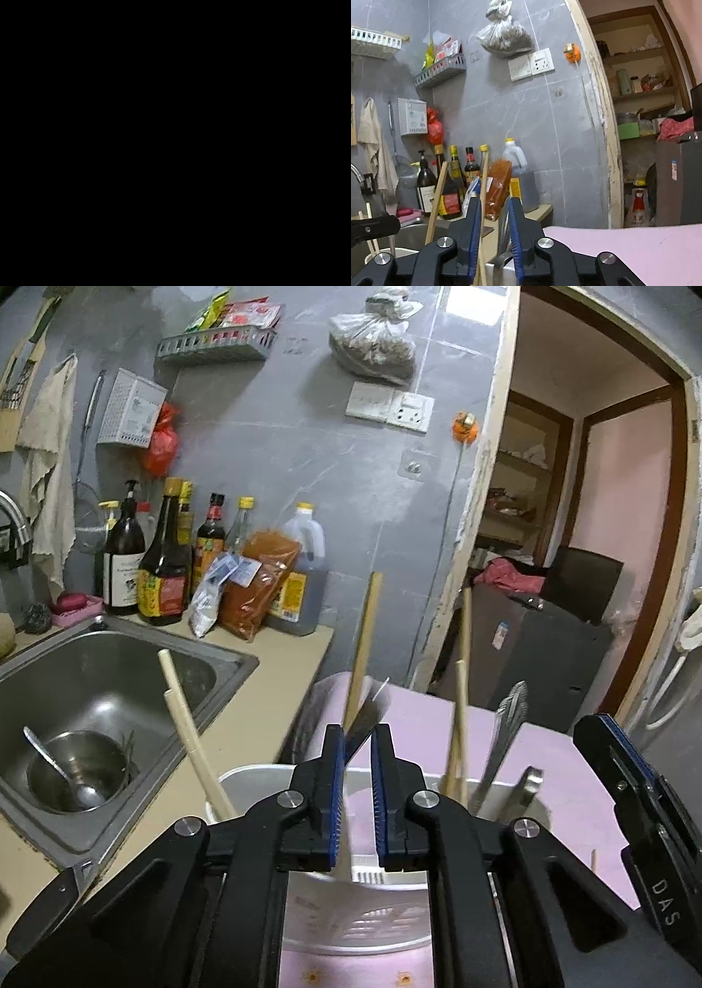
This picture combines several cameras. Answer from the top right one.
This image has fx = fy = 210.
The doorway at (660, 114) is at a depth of 156.0 cm.
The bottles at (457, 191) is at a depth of 67.9 cm.
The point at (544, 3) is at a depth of 67.6 cm.
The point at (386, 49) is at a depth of 62.4 cm.
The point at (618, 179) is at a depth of 62.8 cm.
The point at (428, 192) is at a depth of 68.7 cm.
